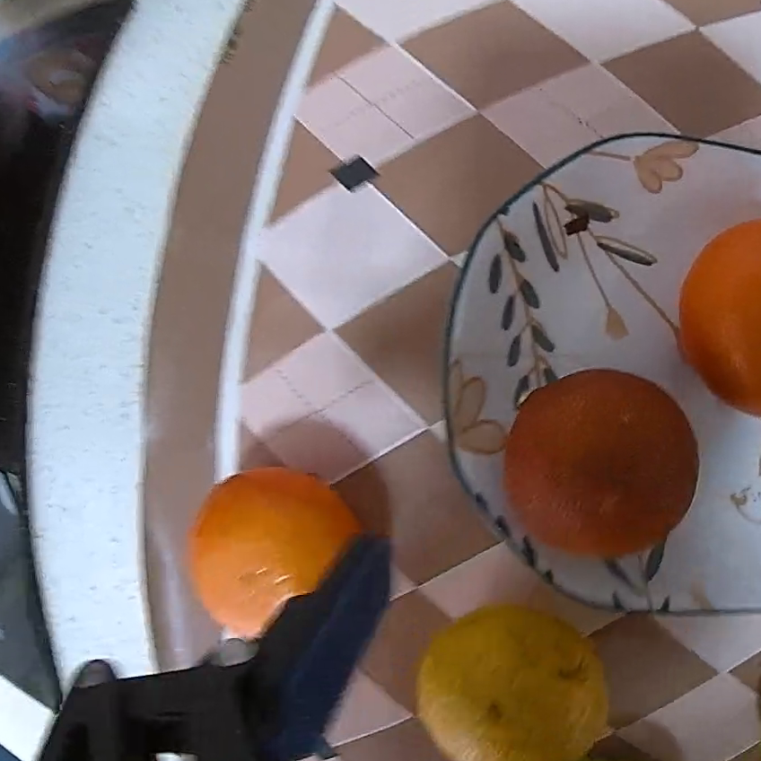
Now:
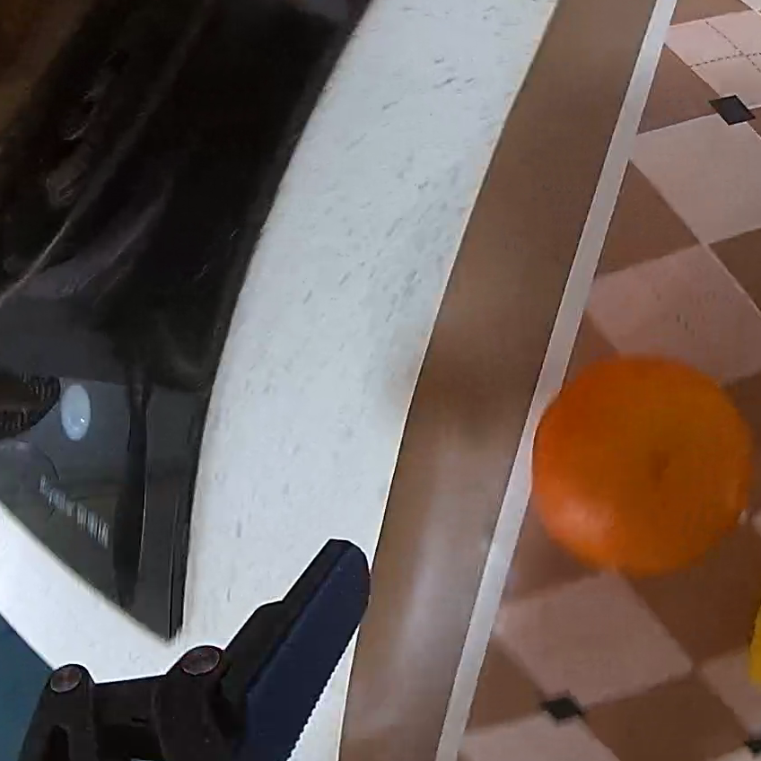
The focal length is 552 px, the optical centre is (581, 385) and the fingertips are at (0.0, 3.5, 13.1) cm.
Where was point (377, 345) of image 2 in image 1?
[113, 466]
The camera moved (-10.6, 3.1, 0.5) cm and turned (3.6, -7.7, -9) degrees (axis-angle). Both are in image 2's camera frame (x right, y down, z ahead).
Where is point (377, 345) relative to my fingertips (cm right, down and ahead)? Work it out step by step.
In image 1: (113, 466)
Lens distortion: too large to triangulate
Depth by eye ≈ 18.9 cm
Right of the camera ≈ -7.4 cm
Down from the camera ≈ -1.5 cm
Offset = (right, down, depth) - fingertips = (-7.4, -1.5, 18.9) - (0.0, 3.5, 13.1) = (-7.4, -5.0, 5.8) cm
If I closed now, would that point be between the fingertips? no
